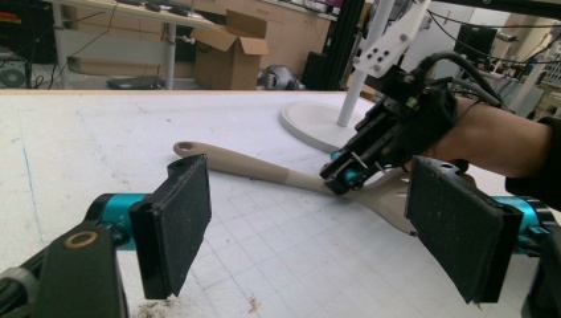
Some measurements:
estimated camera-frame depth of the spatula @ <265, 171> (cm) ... 29.3
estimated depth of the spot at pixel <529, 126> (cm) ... 26.1
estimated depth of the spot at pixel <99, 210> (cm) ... 7.6
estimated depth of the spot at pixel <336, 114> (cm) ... 52.1
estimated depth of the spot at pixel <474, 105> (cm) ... 25.8
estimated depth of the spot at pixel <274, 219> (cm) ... 24.9
